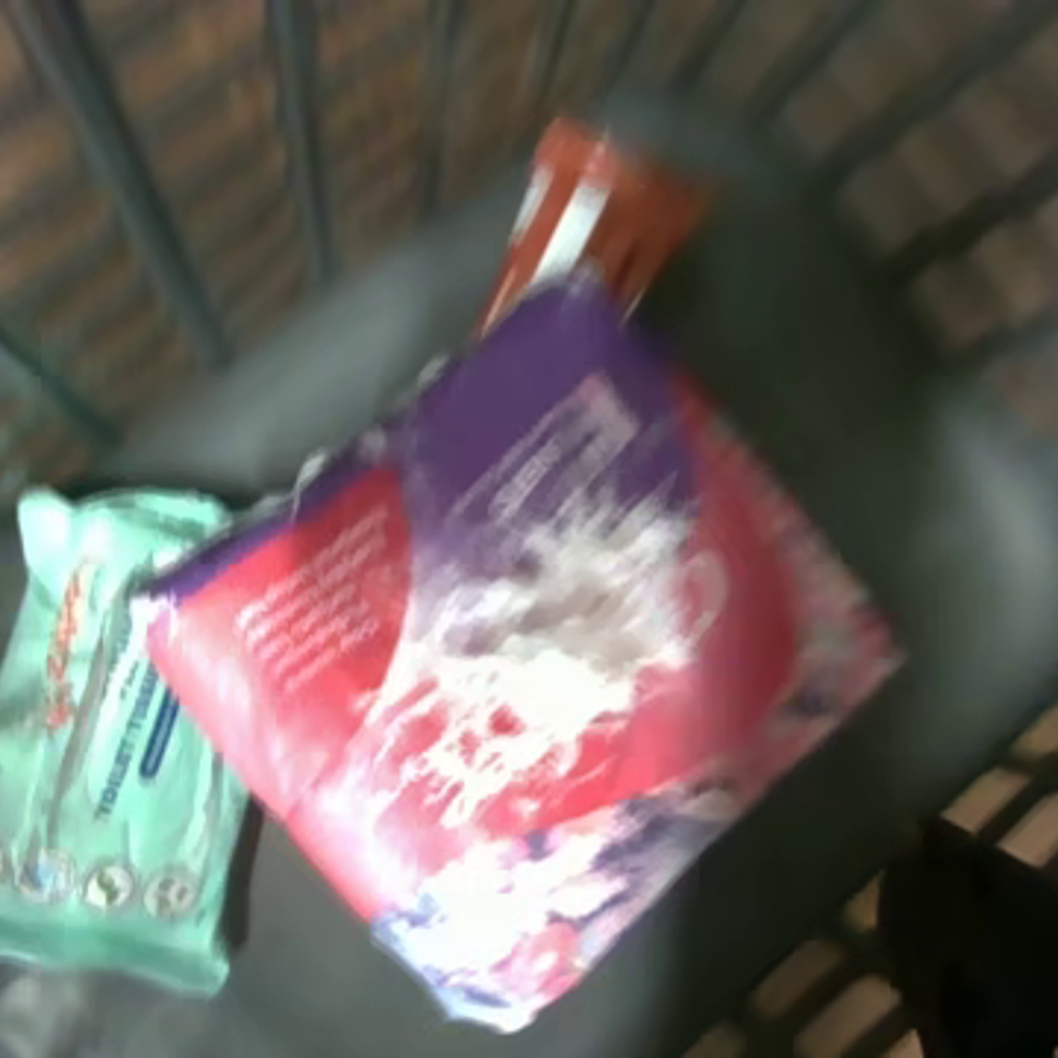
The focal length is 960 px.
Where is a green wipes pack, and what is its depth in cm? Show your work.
Location: (104, 733)
Edges: (83, 967), (168, 493)
Size in pixels = sqrt((168 - 83)^2 + (967 - 493)^2) = 482 px
True size: about 12.1 cm
Distance = focal length * true size / size in pixels = 960 * 12.1 / 482 = 24.1 cm
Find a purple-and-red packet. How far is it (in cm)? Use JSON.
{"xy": [539, 636], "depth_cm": 19.5}
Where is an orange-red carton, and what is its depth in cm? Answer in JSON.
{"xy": [589, 204], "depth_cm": 28.3}
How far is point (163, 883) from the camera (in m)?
0.238
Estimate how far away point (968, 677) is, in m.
0.292
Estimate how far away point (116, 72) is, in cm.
13.5
